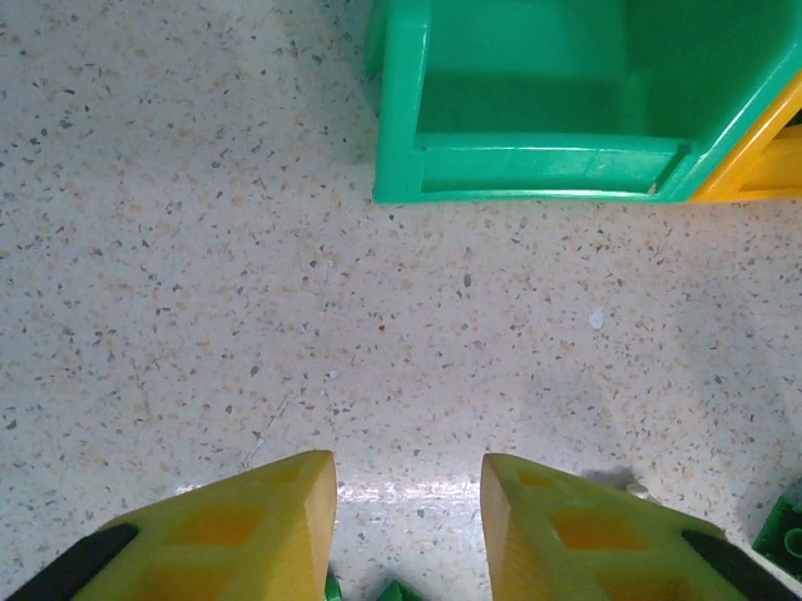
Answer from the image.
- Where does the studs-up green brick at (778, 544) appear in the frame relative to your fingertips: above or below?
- In the frame, the studs-up green brick at (778, 544) is below the fingertips.
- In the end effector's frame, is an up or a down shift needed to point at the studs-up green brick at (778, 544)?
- Move down.
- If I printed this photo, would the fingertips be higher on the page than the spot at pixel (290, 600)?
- Yep.
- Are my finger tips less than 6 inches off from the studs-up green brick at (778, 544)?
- Nope.
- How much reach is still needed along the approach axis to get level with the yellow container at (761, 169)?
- Still 115 millimetres.
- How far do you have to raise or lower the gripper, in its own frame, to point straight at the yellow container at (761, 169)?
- Move the gripper 35 millimetres up.
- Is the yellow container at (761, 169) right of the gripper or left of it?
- Hmm, right.
